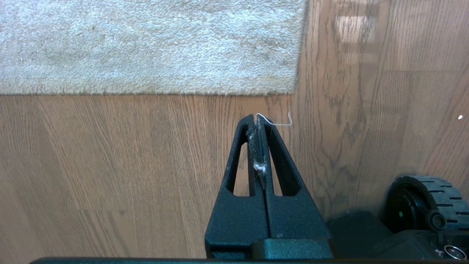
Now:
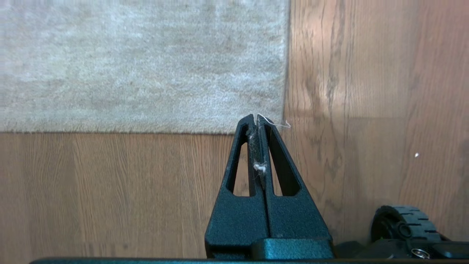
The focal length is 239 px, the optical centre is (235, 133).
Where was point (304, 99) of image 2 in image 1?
[327, 46]
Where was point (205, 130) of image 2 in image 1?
[197, 91]
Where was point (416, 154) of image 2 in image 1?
[459, 117]
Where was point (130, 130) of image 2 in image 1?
[104, 91]
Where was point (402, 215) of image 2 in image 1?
[431, 192]
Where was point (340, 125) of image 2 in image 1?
[371, 81]
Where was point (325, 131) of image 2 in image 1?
[350, 89]
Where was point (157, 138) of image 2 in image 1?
[138, 100]
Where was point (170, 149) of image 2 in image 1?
[157, 113]
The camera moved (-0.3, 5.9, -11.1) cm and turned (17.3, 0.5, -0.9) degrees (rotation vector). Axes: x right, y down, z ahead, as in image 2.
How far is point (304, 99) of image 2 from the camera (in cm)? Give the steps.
Same point in image 1: (327, 46)
Lens distortion: small
With the camera's turn undone = (327, 46) rotated by (-17.3, -0.5, 0.9) degrees = (320, 123)
Parallax in y = 123 − 99 = 24 px
Pixels from centre = 123 − 133 = -10 px
Depth = (focal length × move down − pixels from centre × move ahead) / parallax = (239 × 5.9 − (-10) × (-11.1)) / 24 = (1410.1 − 111) / 24 = 1299.1 / 24 = 54.1 cm
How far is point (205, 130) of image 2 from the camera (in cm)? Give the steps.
Same point in image 1: (197, 91)
Lens distortion: small
With the camera's turn undone = (197, 91) rotated by (-17.3, -0.5, 0.9) degrees = (195, 163)
Parallax in y = 163 − 130 = 33 px
Pixels from centre = 163 − 133 = 30 px
Depth = (focal length × move down − pixels from centre × move ahead) / parallax = (239 × 5.9 − 30 × (-11.1)) / 33 = (1410.1 − (-333)) / 33 = 1743.1 / 33 = 52.8 cm
